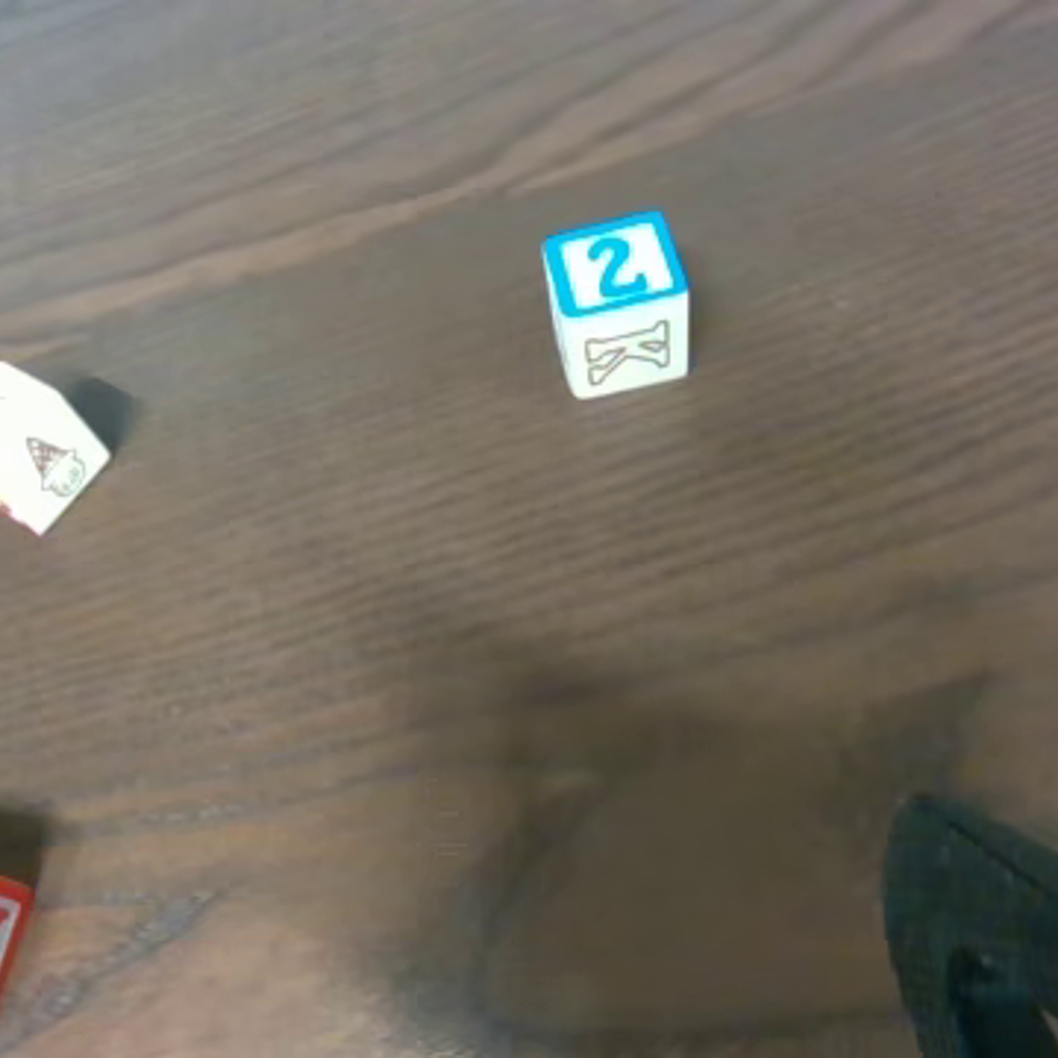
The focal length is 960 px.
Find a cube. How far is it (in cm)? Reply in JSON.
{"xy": [615, 274], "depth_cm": 22.2}
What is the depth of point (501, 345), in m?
0.258
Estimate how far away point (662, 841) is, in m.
0.182
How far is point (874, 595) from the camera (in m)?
0.198
